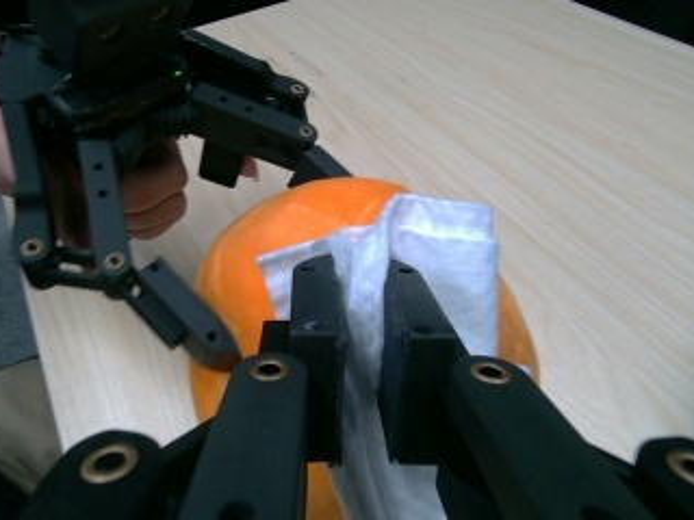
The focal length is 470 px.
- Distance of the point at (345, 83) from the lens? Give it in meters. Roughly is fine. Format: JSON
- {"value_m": 0.43}
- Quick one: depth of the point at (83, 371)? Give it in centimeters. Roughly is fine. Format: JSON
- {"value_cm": 24}
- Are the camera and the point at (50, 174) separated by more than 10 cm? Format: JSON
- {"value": true}
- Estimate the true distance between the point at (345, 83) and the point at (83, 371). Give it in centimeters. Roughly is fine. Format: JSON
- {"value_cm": 32}
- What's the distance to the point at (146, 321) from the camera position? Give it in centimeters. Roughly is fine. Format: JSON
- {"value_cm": 14}
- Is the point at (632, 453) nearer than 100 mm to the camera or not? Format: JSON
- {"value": false}
